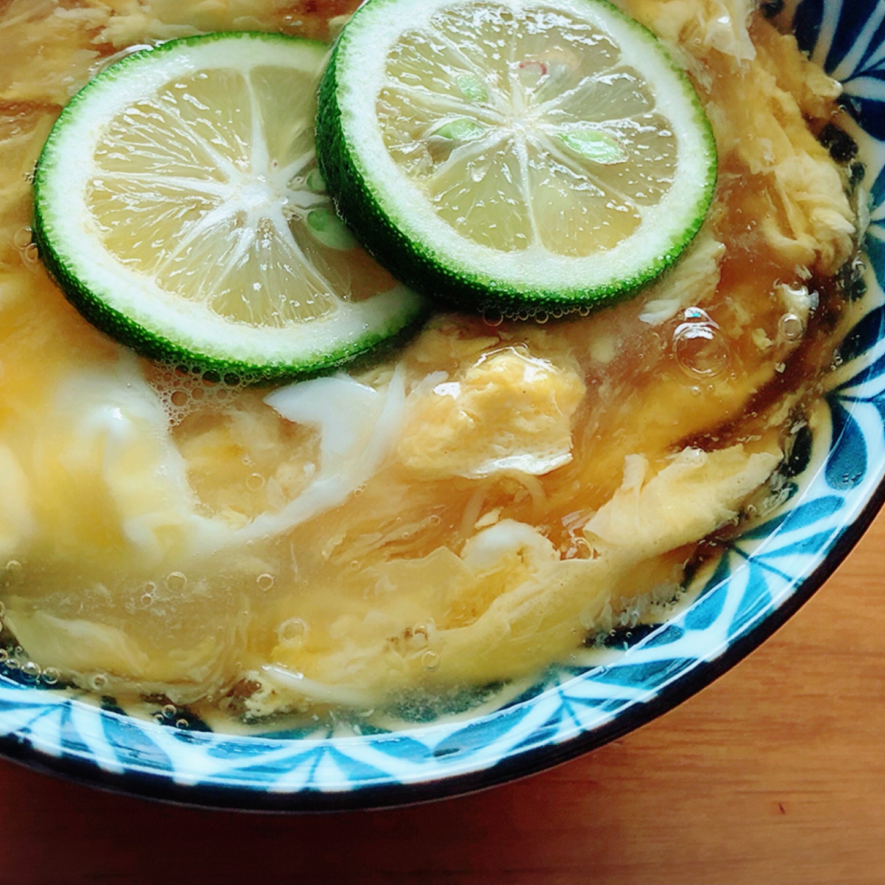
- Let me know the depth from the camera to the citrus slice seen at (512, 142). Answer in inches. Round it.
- 7 inches
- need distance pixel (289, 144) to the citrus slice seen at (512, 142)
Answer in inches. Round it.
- 1 inch
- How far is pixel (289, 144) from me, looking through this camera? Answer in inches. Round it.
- 7 inches
